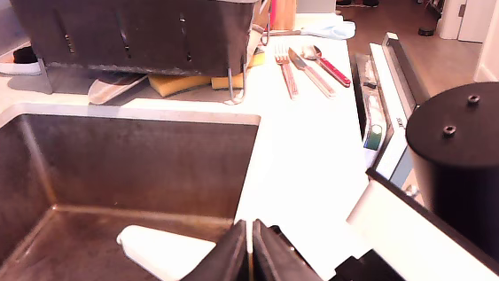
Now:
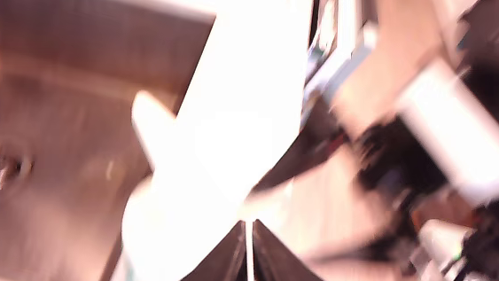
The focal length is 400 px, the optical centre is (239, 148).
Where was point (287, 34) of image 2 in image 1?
[338, 126]
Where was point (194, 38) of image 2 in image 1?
[242, 150]
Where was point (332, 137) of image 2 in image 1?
hidden
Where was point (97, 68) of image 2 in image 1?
[152, 200]
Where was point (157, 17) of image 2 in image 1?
[202, 137]
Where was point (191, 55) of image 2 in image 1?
[242, 168]
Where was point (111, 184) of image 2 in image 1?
out of view
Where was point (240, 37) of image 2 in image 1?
[289, 138]
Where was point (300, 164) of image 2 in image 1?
moved
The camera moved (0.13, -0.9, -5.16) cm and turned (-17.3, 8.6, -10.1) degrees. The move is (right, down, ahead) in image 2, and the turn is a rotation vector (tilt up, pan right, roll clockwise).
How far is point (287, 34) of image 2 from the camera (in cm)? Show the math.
Match in image 1: (338, 126)
Lens distortion: small
Without the rotation = (338, 126) rotated by (17.3, -8.6, 10.1) degrees = (293, 15)
Shift in y = 15 - 34 = -19 px
Pixels from centre = 15 - 148 = -133 px
Depth = (focal length × move down - pixels from centre × move ahead) / shift = (400 × (-0.9) - (-133) × (-5.16)) / (-19) = (-360 - 686.28) / (-19) = -1046.28 / (-19) = 55.1 cm
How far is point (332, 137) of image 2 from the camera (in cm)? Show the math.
Match in image 1: hidden, so can't triangulate
Depth ≈ 28.7 cm
